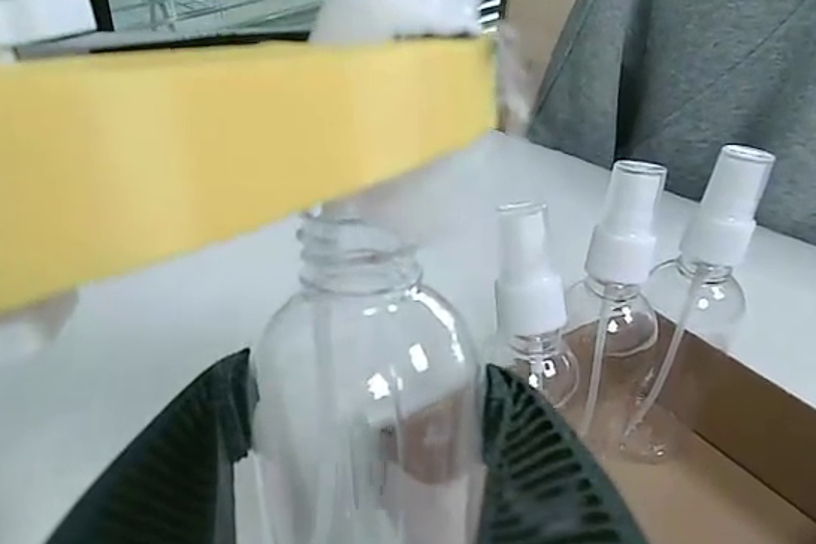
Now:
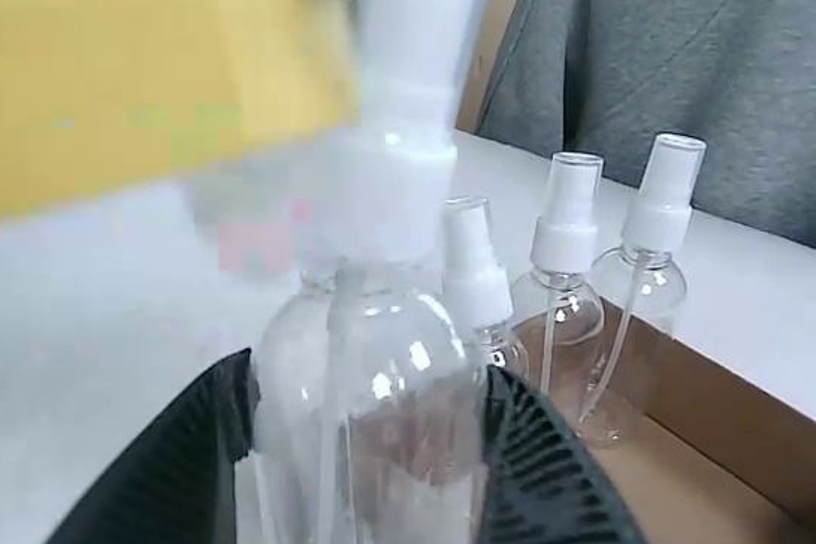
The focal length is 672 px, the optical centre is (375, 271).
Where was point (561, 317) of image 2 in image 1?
[613, 328]
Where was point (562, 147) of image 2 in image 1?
[614, 154]
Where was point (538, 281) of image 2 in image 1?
[592, 290]
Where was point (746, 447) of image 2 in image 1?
[798, 470]
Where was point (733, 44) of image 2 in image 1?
[799, 54]
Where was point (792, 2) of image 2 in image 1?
out of view
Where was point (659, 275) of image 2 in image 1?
[717, 290]
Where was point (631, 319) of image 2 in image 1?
[684, 333]
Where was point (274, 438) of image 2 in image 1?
moved
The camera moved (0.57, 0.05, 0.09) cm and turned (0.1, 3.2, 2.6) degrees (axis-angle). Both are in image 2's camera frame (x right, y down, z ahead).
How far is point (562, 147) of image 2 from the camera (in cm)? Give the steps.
In image 1: (614, 154)
Lens distortion: small
With the camera's turn undone = (614, 154) rotated by (-0.1, -3.2, -2.6) degrees = (567, 148)
Shift in x = 567 - 562 = 5 px, too small to triangulate
Depth ≈ 66.5 cm
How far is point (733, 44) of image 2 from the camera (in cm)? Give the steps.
In image 1: (799, 54)
Lens distortion: small
With the camera's turn undone = (799, 54) rotated by (-0.1, -3.2, -2.6) degrees = (738, 45)
Shift in x = 738 - 733 = 5 px, too small to triangulate
Depth ≈ 50.4 cm
